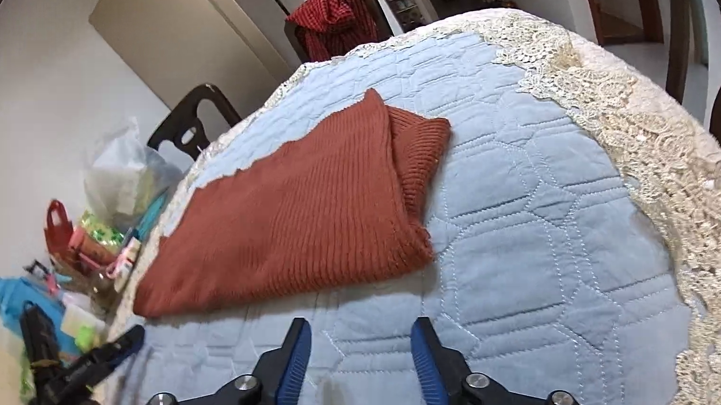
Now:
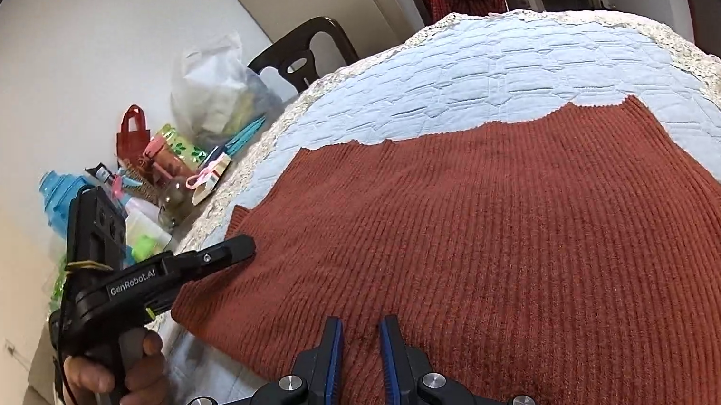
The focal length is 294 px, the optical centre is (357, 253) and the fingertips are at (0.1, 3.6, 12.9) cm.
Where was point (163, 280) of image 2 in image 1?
[97, 366]
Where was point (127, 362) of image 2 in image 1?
out of view
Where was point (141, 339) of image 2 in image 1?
out of view
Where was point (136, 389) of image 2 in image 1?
out of view
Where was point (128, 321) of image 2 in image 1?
[79, 396]
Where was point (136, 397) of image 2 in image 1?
out of view
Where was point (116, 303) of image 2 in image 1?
[71, 387]
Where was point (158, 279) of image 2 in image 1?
[94, 366]
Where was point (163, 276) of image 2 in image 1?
[96, 364]
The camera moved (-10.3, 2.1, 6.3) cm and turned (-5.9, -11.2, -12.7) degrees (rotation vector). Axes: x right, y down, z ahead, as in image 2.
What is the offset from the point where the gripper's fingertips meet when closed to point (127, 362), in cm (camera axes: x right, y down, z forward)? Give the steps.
Same point in image 1: out of view, so can't triangulate
Depth by eye ≈ 15.0 cm
Right of the camera ≈ -16.4 cm
Down from the camera ≈ 7.7 cm
Offset = (right, down, depth) − fingertips = (-16.4, 7.7, 15.0) − (0.1, 3.6, 12.9) = (-16.5, 4.1, 2.1) cm
Is that point where the fingertips would close? no
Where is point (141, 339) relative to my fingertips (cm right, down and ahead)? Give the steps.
Same point in image 1: out of view, so can't triangulate
Depth by eye ≈ 16.2 cm
Right of the camera ≈ -15.5 cm
Down from the camera ≈ 6.2 cm
Offset = (right, down, depth) − fingertips = (-15.5, 6.2, 16.2) − (0.1, 3.6, 12.9) = (-15.6, 2.6, 3.3) cm
Is that point where the fingertips would close? no
